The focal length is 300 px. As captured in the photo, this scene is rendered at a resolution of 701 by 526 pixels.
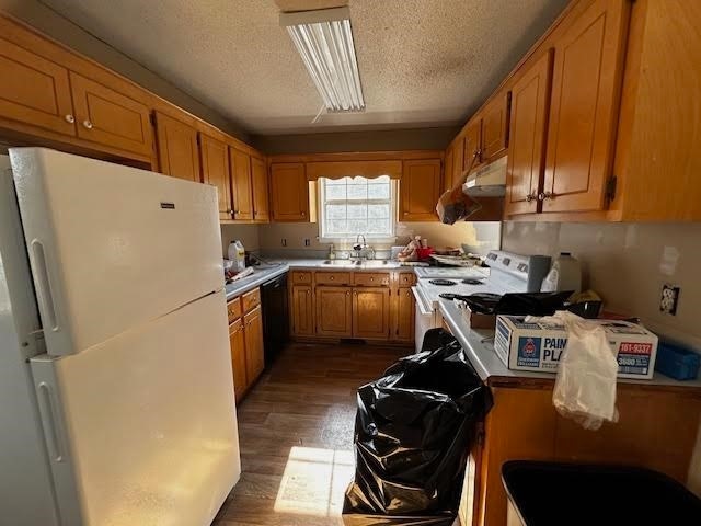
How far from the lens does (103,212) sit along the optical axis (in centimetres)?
81

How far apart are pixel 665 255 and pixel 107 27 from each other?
276 cm

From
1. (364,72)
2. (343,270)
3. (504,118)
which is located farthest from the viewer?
(343,270)

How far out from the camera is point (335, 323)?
3295mm

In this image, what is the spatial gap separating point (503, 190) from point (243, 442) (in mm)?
2371

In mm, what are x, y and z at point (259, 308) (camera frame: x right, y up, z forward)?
(-796, -396, 2570)

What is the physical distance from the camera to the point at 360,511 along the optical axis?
3.48 feet

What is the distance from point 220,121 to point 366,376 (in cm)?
284

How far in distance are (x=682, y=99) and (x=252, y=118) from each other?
3126 mm

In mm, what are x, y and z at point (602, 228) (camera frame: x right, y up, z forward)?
(1157, 158, 1354)

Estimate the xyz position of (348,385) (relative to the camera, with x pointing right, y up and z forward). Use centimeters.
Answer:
(-1, -105, 254)

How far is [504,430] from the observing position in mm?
944

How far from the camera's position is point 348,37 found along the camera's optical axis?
158cm

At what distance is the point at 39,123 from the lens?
1155 mm

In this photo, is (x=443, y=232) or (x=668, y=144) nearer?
(x=668, y=144)

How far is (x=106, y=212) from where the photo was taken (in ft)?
2.69

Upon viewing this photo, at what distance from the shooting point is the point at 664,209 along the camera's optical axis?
0.84 metres

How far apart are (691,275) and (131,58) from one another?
2.97 meters

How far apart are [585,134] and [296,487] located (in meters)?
2.06

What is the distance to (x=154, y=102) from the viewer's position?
173cm

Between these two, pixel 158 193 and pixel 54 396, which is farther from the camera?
pixel 158 193

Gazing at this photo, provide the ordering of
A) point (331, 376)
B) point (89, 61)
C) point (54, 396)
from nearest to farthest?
point (54, 396)
point (89, 61)
point (331, 376)
